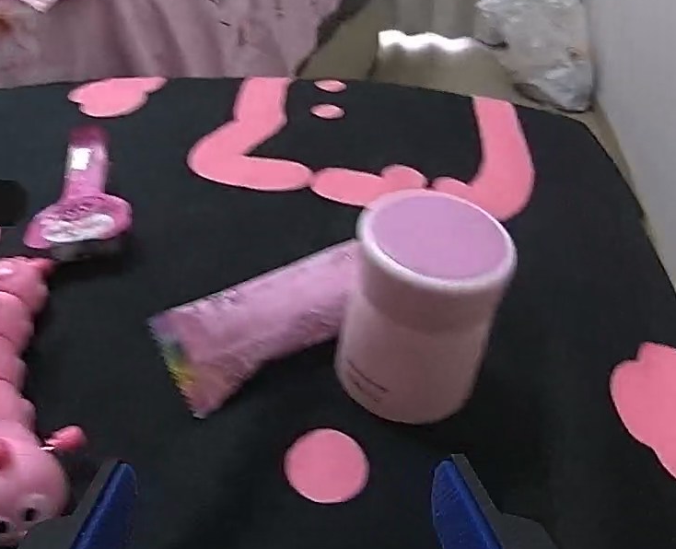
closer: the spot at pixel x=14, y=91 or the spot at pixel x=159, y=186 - The spot at pixel x=159, y=186
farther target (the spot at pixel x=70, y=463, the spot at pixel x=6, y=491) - The spot at pixel x=70, y=463
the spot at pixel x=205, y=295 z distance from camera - 241 mm
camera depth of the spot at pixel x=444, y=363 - 182 mm
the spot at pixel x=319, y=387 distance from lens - 208 mm
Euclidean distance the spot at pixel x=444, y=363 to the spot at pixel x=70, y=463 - 132 mm
